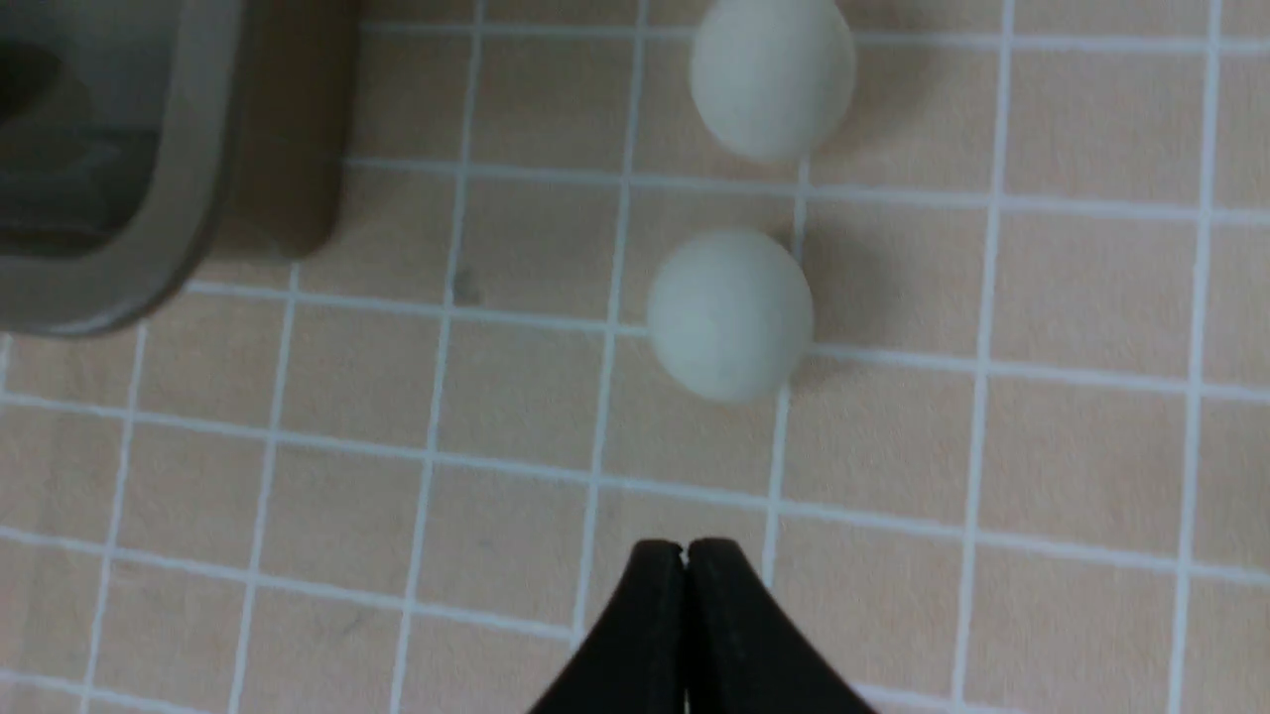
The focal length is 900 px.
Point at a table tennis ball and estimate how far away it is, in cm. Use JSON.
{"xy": [729, 296], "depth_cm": 20.1}
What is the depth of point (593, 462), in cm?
24.1
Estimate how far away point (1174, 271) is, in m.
0.218
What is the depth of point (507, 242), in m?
0.251
